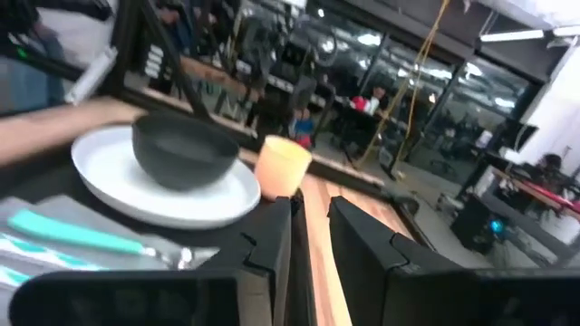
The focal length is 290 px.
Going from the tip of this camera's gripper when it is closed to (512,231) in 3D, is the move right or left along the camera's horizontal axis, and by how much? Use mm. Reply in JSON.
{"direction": "right", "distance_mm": 2315}

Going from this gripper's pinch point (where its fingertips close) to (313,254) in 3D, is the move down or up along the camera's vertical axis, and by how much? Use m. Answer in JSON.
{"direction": "down", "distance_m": 0.114}

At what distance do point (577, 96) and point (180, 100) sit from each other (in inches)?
171.87

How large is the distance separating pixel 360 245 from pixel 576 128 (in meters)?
4.57

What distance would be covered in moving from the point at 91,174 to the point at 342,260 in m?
0.37

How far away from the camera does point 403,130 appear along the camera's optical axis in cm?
405.8

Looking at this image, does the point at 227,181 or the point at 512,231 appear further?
the point at 512,231

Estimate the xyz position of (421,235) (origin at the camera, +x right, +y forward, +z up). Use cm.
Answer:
(27.2, 59.5, -15.0)

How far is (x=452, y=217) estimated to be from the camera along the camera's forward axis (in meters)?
3.67

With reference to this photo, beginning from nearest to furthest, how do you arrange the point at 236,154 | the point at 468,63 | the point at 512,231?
1. the point at 236,154
2. the point at 512,231
3. the point at 468,63

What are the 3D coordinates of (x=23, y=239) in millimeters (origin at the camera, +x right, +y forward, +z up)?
(-223, 247, -66)

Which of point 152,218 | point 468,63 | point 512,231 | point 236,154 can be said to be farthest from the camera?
point 468,63

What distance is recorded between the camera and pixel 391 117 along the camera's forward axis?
402.3cm

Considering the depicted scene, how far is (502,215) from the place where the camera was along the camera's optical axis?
2.89 metres

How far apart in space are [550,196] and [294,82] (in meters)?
3.24

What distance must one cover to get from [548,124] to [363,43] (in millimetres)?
2372

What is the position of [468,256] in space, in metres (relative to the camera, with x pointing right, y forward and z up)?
(1.740, 2.809, -0.913)

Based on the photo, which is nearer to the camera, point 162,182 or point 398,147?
point 162,182

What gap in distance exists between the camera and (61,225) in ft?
0.89

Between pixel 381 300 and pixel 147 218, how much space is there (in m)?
0.32

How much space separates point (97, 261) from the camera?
257 mm

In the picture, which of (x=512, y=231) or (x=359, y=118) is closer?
(x=512, y=231)

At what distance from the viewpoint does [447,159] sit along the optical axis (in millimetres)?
4245

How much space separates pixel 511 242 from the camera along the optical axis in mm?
2993

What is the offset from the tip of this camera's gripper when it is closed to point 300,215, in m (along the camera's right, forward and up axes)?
(0.010, 0.358, -0.067)

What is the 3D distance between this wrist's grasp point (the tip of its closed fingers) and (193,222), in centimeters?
27.5

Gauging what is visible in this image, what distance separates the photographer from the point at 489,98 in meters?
4.00
